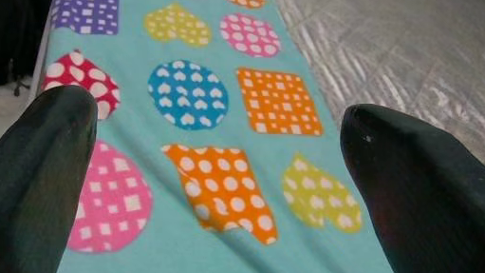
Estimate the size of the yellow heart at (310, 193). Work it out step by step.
Actual size ~ 12.3 cm
Edge pixels: (283, 175), (360, 227)
Size in the image = sqrt((360 - 283)**2 + (227 - 175)**2) = 93 px
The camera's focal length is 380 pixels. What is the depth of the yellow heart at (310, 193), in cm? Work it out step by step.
Distance = focal length * actual size / size in the image = 380 * 12.3 / 93 = 50.3 cm
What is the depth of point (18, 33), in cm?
86.3
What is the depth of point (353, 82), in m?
0.755
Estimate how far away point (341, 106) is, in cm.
69.1
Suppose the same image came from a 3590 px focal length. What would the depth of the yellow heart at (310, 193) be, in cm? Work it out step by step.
Distance = focal length * actual size / size in the image = 3590 * 12.3 / 93 = 474.8 cm
